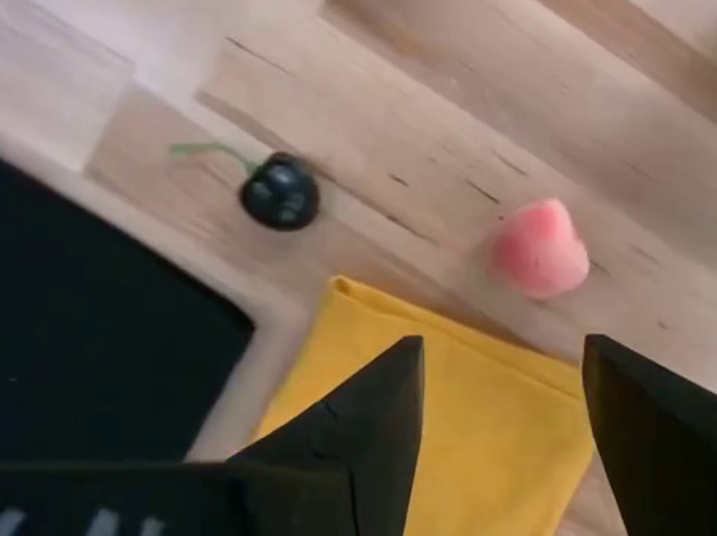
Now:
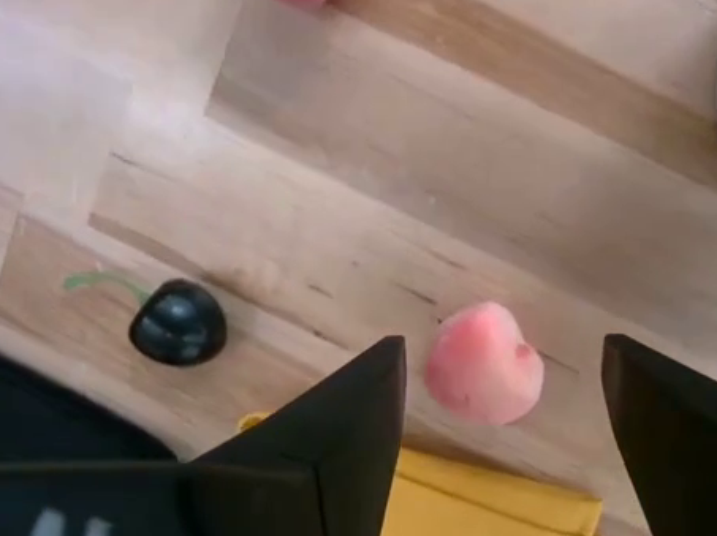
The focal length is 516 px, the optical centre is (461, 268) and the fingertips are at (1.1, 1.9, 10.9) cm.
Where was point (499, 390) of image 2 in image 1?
[562, 261]
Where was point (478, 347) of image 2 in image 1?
[546, 227]
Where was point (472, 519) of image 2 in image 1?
[508, 383]
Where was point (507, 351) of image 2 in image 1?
[566, 235]
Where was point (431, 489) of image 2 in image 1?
[479, 354]
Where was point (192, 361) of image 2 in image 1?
[286, 226]
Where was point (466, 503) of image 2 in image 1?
[504, 366]
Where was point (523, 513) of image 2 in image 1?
[552, 378]
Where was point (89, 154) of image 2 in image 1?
[205, 35]
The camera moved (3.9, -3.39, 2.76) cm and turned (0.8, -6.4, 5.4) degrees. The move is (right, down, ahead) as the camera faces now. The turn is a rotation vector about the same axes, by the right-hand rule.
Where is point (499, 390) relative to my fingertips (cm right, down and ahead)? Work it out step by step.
Match in image 1: (562, 261)
Lens distortion: small
With the camera's turn undone = (562, 261) rotated by (-0.8, 6.4, -5.4) degrees = (623, 256)
Parallax in y = 256 − 390 = -134 px
Pixels from centre = 256 − 268 = -12 px
Depth = (focal length × move down − pixels from centre × move ahead) / parallax = (516 × (-3.39) − (-12) × 2.76) / (-134) = (-1749.24 − (-33.12)) / (-134) = -1716.12 / (-134) = 12.8 cm
Right of the camera = (x − centre x) × depth / focal length = (499 − 461) × 12.8 / 516 = 0.9 cm
Down from the camera = (y − centre y) × depth / focal length = (390 − 268) × 12.8 / 516 = 3.0 cm
From the fingertips = (right, down, depth) − fingertips = (0.9, 3.0, 12.8) − (1.1, 1.9, 10.9) = (-0.2, 1.1, 1.9) cm
Between the fingers? maybe
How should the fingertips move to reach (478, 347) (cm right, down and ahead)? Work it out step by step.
Match in image 1: (546, 227)
Lens distortion: small
With the camera's turn undone = (546, 227) rotated by (-0.8, 6.4, -5.4) degrees = (602, 223)
Parallax in x = 602 − 478 = 124 px
Pixels from centre = 602 − 461 = 141 px
Depth = (focal length × move right − pixels from centre × move ahead) / parallax = (516 × 3.9 − 141 × 2.76) / 124 = (2012.4 − 389.16) / 124 = 1623.24 / 124 = 13.1 cm
Right of the camera = (x − centre x) × depth / focal length = (478 − 461) × 13.1 / 516 = 0.4 cm
Down from the camera = (y − centre y) × depth / focal length = (347 − 268) × 13.1 / 516 = 2.0 cm
From the fingertips = (right, down, depth) − fingertips = (0.4, 2.0, 13.1) − (1.1, 1.9, 10.9) = (-0.7, 0.1, 2.2) cm
Between the fingers? no
